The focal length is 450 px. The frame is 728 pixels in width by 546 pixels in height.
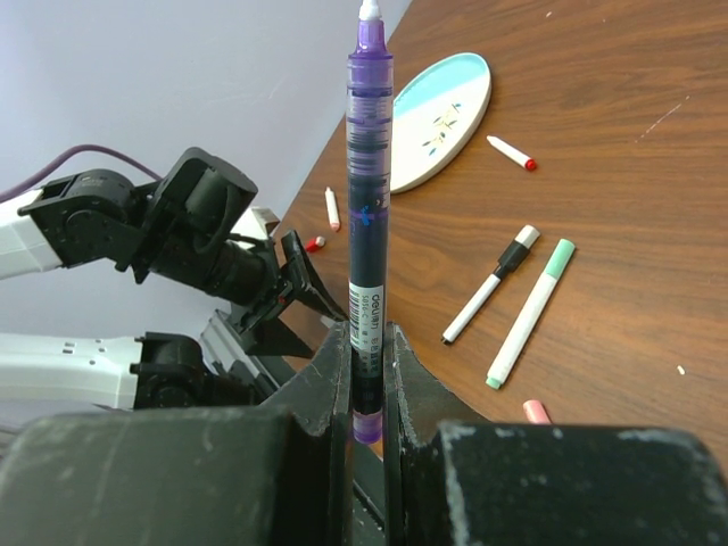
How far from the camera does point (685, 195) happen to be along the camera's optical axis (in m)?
0.29

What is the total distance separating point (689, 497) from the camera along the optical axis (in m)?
0.03

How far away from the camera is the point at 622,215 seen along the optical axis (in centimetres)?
31.9

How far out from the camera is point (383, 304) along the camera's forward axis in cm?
11.6

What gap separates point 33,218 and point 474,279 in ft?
1.19

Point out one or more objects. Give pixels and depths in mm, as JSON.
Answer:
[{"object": "dark purple pen", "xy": [369, 171], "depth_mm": 96}, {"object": "red cap", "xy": [314, 242], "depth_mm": 633}]

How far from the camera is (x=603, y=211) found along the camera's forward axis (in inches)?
13.06

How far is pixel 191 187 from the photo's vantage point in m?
0.38

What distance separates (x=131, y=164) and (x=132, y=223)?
1.192ft

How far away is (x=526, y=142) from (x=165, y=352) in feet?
1.42

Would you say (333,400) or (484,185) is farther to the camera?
(484,185)

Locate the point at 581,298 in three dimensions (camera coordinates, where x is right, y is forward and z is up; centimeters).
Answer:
(14.7, 31.4, -1.3)

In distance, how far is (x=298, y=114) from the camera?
2.615ft

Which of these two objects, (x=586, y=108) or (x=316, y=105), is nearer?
(x=586, y=108)

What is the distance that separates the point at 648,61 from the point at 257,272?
1.297ft

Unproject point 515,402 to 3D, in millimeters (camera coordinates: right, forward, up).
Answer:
(101, 315, -86)

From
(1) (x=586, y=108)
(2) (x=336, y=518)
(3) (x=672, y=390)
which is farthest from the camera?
(1) (x=586, y=108)

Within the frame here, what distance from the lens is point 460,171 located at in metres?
0.48
